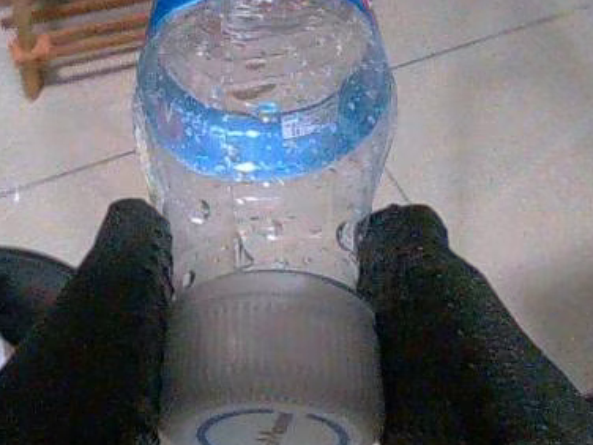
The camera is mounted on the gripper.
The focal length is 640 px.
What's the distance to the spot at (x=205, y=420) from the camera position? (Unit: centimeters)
I'd estimate 7.7 cm.
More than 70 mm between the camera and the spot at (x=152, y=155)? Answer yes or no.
Yes.
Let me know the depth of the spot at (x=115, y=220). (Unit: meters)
Depth: 0.091 m.
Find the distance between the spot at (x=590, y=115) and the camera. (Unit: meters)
I'd say 1.081 m.
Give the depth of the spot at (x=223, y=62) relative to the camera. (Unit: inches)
3.8 in or so.
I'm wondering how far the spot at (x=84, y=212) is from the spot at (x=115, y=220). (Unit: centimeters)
~72.9 cm
